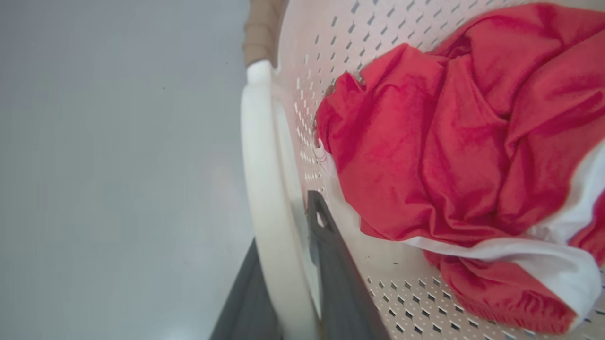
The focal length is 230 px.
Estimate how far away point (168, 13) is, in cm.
21.1
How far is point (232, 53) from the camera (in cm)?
20.7
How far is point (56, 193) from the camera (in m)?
0.217
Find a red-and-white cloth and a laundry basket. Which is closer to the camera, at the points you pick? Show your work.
Red-and-white cloth: pixel (463, 137), depth ≈ 15.8 cm
Laundry basket: pixel (314, 38), depth ≈ 12.0 cm
Compare the depths: 12.0 < 15.8
Closer: laundry basket
